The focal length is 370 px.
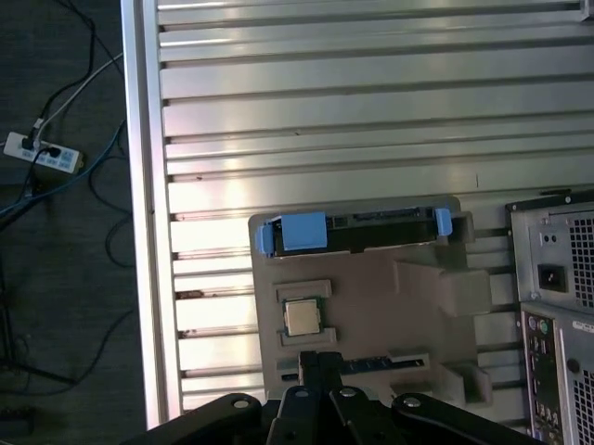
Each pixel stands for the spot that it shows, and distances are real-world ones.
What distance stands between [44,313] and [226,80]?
1.18 meters

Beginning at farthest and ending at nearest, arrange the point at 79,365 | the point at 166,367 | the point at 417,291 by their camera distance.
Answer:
1. the point at 79,365
2. the point at 166,367
3. the point at 417,291

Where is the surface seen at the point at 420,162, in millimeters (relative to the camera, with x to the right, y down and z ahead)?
(132, -69, 386)

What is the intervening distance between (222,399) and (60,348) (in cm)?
135.1

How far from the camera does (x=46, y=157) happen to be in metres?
1.18

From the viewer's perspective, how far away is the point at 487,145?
386 millimetres

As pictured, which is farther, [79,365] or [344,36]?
[79,365]

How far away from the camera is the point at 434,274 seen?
0.845 ft

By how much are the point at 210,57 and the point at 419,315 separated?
0.34 m

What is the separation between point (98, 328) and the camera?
3.904 ft

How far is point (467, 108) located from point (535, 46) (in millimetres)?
104

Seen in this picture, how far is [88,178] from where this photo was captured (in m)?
1.21

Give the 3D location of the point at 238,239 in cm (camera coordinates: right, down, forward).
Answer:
(-5.8, 1.2, 37.6)

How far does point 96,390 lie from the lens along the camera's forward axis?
1.18m

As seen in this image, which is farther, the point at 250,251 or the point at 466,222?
the point at 250,251

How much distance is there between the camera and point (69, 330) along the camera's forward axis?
3.894 ft

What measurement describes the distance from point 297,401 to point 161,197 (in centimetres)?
31.3

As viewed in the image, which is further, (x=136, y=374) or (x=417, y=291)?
(x=136, y=374)

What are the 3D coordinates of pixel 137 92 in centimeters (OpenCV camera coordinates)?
(-16.3, -14.0, 37.7)

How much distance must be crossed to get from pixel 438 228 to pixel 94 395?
1334 mm

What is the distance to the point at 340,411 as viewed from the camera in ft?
0.34

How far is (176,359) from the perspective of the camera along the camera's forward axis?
1.219 ft

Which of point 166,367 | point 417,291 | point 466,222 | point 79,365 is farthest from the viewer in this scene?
point 79,365
